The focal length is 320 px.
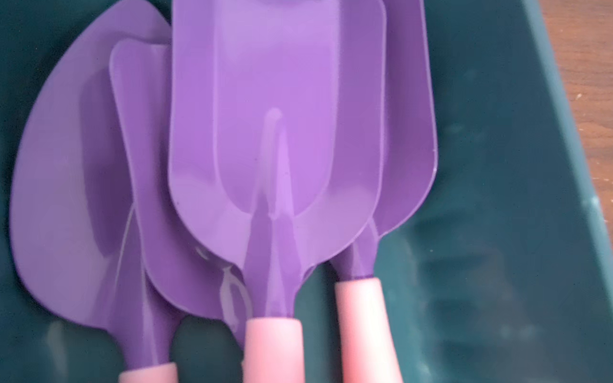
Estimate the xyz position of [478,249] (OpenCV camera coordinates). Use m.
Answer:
(0.063, 0.021, 0.127)

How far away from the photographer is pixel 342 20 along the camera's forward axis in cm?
11.2

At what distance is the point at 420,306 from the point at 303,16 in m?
0.114

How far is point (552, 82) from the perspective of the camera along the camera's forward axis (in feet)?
0.354

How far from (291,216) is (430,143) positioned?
0.053 m

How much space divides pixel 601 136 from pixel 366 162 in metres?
0.177

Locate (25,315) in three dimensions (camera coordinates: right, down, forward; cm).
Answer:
(-8.8, 3.6, 8.8)

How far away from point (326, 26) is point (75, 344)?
0.427 ft

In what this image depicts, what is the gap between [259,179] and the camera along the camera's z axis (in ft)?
0.333

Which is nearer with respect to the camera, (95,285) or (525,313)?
(95,285)

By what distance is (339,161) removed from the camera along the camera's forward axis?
0.360ft

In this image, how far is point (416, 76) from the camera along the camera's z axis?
114 mm

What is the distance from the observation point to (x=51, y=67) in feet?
0.338

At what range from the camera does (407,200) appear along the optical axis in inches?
4.54

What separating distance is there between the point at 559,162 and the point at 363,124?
58 mm

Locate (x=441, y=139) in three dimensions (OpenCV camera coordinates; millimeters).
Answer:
(51, -18, 134)

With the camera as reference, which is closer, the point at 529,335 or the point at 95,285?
the point at 95,285

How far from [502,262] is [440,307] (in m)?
0.030

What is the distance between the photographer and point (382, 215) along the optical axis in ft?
0.379

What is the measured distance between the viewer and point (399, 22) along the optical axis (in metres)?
0.114

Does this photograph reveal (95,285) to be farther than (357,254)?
No
